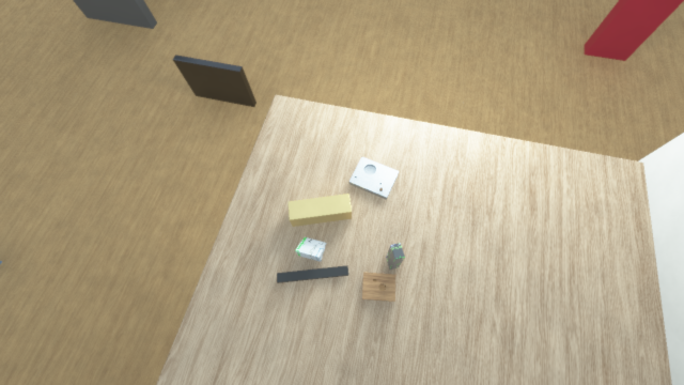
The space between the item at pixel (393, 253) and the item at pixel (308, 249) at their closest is 5.1 inches.
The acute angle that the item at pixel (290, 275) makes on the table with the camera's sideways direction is 6°.
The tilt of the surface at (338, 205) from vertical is 90°.
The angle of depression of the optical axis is 66°.
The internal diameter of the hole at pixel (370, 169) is 1.1 inches.
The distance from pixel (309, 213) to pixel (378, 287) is 8.1 inches.
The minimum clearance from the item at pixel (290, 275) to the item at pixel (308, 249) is 0.6 inches.
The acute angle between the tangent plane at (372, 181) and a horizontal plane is 1°.
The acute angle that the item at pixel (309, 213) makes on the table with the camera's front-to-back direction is 86°.
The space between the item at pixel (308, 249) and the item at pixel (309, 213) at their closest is 1.0 inches.
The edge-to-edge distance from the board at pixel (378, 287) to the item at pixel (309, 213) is 4.7 inches.
